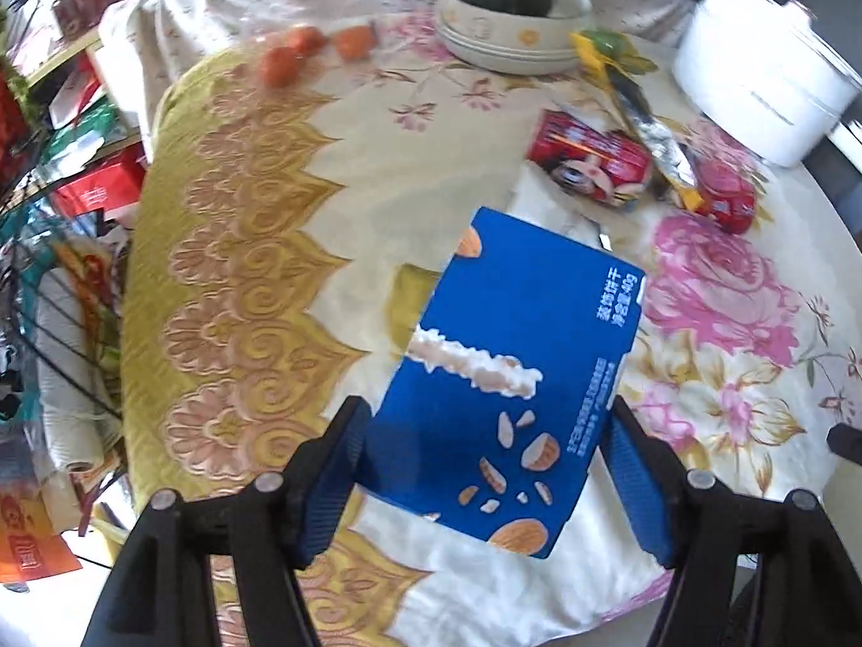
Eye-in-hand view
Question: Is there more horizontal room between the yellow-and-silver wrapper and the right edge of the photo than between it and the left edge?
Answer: no

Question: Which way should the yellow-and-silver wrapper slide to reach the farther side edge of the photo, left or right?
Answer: left

